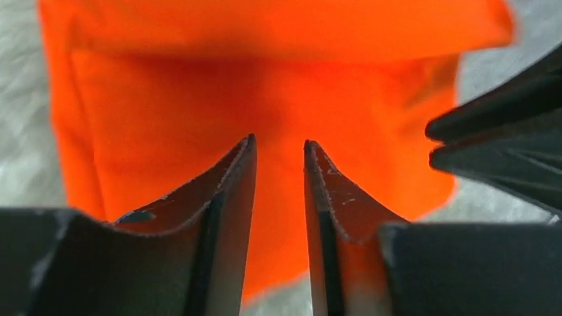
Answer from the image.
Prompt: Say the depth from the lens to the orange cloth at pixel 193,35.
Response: Its depth is about 167 mm.

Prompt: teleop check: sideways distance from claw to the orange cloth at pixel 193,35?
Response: 38 mm left to line up with the orange cloth at pixel 193,35.

